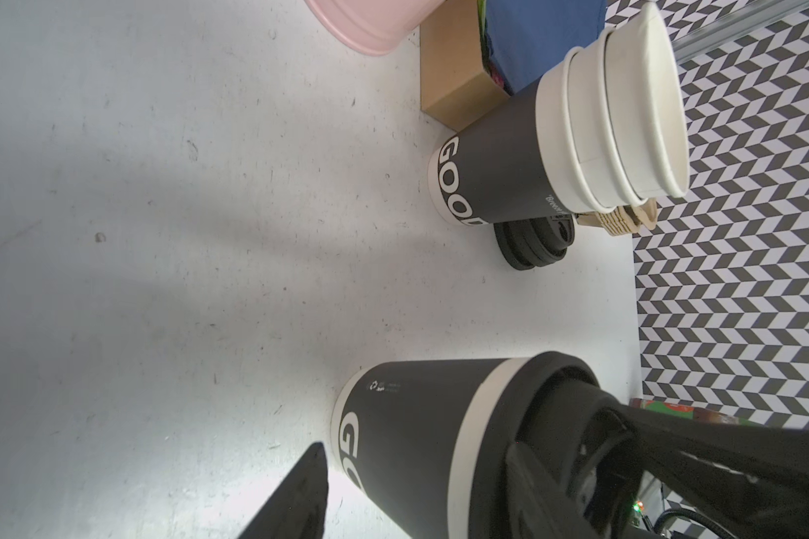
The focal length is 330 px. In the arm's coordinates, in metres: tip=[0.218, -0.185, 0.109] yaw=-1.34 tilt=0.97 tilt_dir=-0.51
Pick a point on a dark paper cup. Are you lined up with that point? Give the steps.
Dark paper cup: pixel (413, 434)
Where the gripper would land if lowered vertically: (403, 453)
Error right in the picture ≈ 0.027 m
Error up in the picture ≈ -0.004 m
Picture right, in the arm's axes = (cos(yaw), sin(yaw)) = (cos(-1.34), sin(-1.34)) = (0.229, -0.973)
Picture up, in the arm's axes = (-sin(yaw), cos(yaw)) = (0.973, 0.229)
Move = error right × picture right + error up × picture up = 0.027 × (0.229, -0.973) + (-0.004) × (0.973, 0.229) = (0.002, -0.027) m
Target = tip + move = (0.218, -0.185) + (0.002, -0.027) = (0.220, -0.212) m
Length of the move = √(0.002² + (-0.027)²) = 0.027 m
Lined up (within 0.02 m)? 0.027 ≥ 0.02, so no
